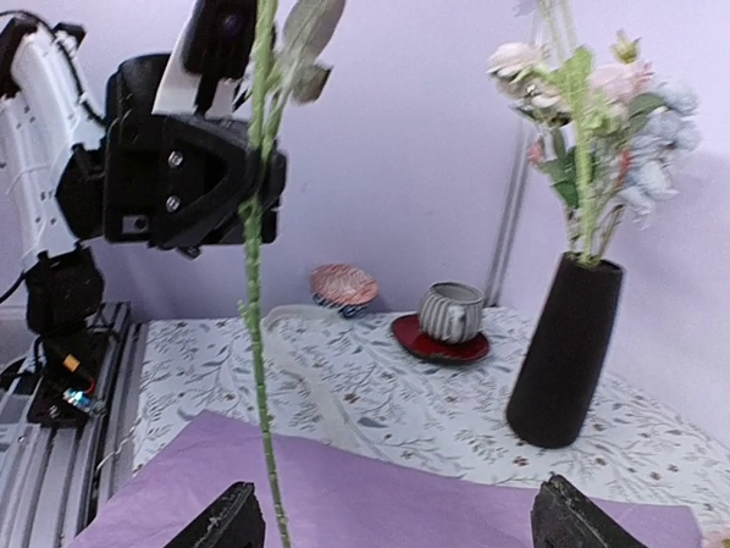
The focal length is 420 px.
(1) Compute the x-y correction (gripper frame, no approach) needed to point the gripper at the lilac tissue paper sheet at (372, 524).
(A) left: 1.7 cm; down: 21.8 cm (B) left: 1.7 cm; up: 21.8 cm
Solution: (A) left: 1.7 cm; down: 21.8 cm
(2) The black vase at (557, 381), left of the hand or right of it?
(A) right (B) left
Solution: (A) right
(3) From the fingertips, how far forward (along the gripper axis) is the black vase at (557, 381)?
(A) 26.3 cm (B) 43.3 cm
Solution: (A) 26.3 cm
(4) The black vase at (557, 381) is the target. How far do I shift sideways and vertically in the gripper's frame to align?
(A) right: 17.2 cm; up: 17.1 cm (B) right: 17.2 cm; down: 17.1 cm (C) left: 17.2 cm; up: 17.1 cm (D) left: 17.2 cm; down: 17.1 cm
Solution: (B) right: 17.2 cm; down: 17.1 cm
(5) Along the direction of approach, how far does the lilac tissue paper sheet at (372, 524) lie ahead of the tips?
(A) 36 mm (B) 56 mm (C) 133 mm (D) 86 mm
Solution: (C) 133 mm
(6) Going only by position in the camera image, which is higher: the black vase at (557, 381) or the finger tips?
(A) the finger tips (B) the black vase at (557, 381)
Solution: (B) the black vase at (557, 381)
